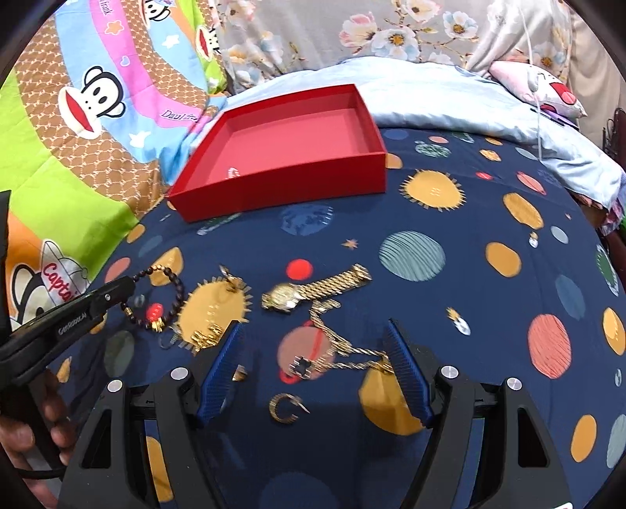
Operator: How far does the spot at (289, 127) lie from the point of view of this shot? Report lengths in m. Return JSON.
Robot: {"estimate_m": 0.359}
Operator: the depth at the spot at (235, 292)? Report lengths in m. Return JSON.
Robot: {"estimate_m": 0.187}
Operator: How far off is the spot at (265, 244) from whoever took this picture? Report lengths in m. Return JSON.
Robot: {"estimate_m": 0.214}
Operator: Give the 3D distance separating the spot at (321, 416) and the spot at (235, 292). Report lengths in m. Return JSON.
Robot: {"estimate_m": 0.116}
Operator: how far between the spot at (289, 127) and the spot at (368, 292)
Report lengths in m. Return JSON.
Robot: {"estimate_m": 0.324}
